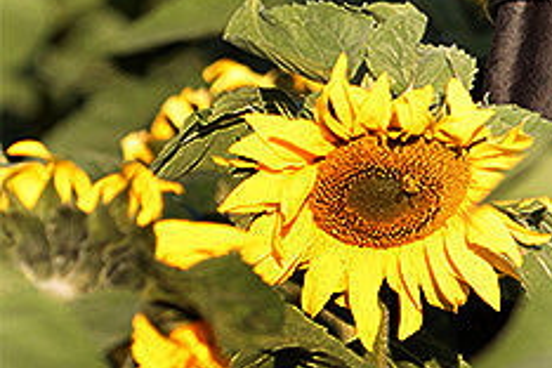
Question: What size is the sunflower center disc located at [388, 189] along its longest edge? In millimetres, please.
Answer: about 89 millimetres

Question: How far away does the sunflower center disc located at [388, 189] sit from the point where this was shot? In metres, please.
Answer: about 1.593 metres

